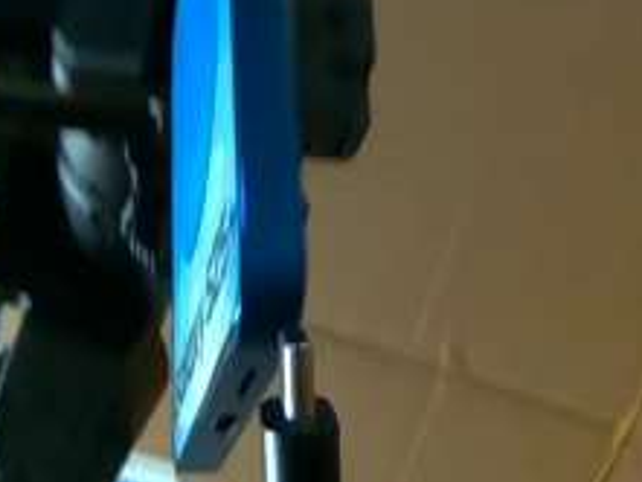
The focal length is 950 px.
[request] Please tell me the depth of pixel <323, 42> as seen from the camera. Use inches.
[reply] 9.4 inches
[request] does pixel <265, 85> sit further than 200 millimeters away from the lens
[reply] no
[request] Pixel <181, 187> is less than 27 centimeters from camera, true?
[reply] yes
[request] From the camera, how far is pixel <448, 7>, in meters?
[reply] 0.792 meters
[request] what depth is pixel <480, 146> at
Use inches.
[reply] 32.6 inches
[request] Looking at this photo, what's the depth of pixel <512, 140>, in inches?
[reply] 32.4 inches
